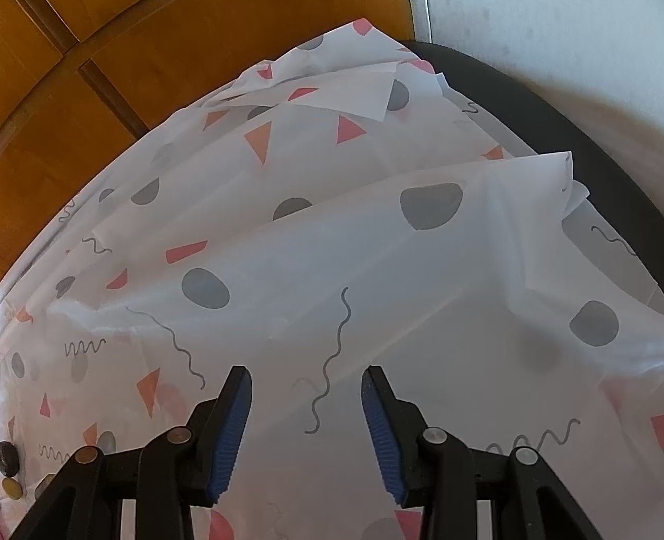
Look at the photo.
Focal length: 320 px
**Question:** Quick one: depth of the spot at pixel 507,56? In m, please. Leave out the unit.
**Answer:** 0.260

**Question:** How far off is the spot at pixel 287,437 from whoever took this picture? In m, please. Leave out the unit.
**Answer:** 0.157

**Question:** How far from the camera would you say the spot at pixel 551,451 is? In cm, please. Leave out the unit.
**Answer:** 12.0

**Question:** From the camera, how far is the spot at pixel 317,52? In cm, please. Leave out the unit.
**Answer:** 23.6

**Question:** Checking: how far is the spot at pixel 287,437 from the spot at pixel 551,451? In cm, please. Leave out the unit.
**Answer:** 14.7

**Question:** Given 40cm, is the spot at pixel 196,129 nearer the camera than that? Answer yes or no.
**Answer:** yes

